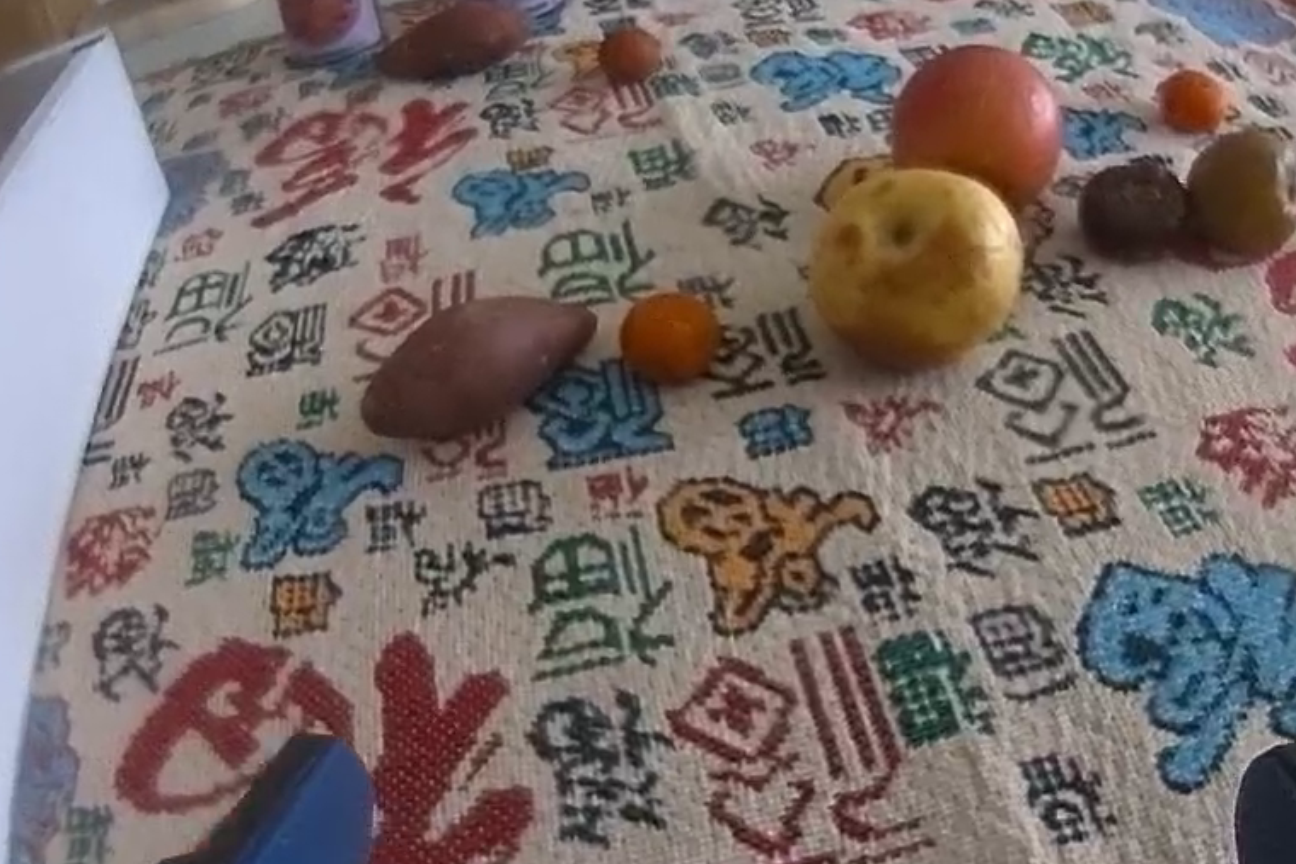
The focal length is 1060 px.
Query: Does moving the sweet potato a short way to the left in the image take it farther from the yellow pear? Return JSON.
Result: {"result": "yes"}
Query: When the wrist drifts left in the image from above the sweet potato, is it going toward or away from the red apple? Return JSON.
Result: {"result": "away from"}
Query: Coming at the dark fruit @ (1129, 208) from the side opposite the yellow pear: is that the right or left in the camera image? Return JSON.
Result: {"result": "right"}
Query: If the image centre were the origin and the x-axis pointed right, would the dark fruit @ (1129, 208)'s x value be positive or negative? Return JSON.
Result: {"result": "positive"}
